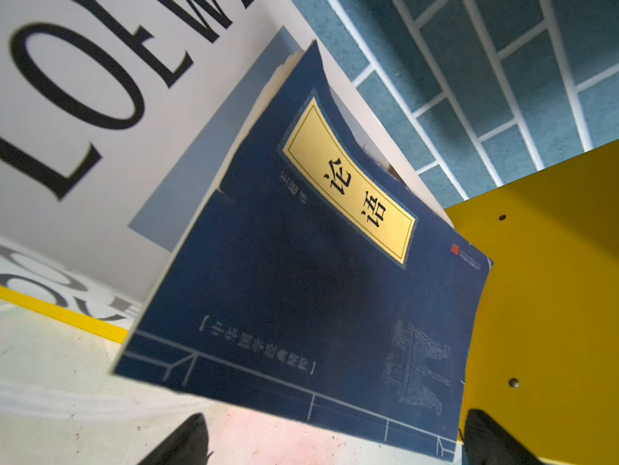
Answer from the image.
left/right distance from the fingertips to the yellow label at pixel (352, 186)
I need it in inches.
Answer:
0.4 in to the right
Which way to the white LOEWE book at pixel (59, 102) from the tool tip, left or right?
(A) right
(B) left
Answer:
(B) left
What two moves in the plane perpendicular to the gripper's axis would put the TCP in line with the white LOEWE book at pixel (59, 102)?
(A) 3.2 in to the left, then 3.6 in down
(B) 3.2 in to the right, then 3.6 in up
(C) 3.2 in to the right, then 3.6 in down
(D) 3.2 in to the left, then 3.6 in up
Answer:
(D) 3.2 in to the left, then 3.6 in up
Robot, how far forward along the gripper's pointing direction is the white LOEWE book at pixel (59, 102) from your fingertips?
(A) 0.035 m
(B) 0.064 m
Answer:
(A) 0.035 m
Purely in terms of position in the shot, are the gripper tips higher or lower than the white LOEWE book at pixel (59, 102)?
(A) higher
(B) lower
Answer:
(B) lower
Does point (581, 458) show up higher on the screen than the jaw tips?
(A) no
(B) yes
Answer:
(A) no
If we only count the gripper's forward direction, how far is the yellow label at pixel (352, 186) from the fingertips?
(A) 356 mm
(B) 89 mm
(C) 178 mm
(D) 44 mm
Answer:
(B) 89 mm
